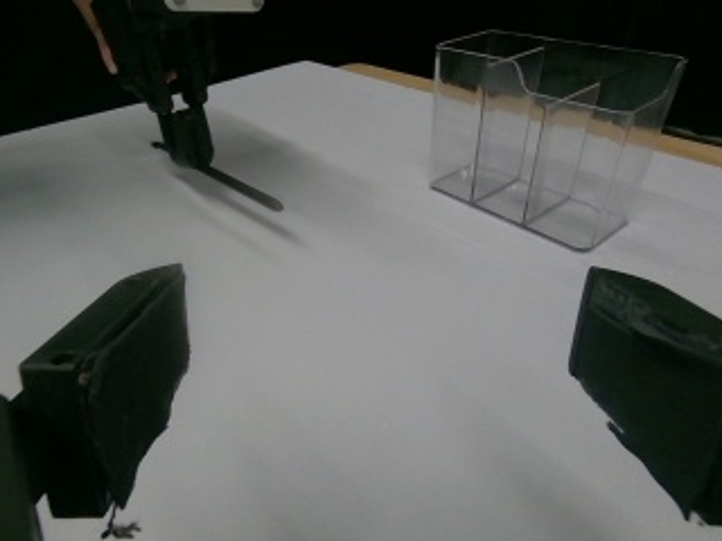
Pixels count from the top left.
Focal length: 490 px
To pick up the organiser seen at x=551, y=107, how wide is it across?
~13.1 cm.
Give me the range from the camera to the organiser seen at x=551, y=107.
~26.7 cm.
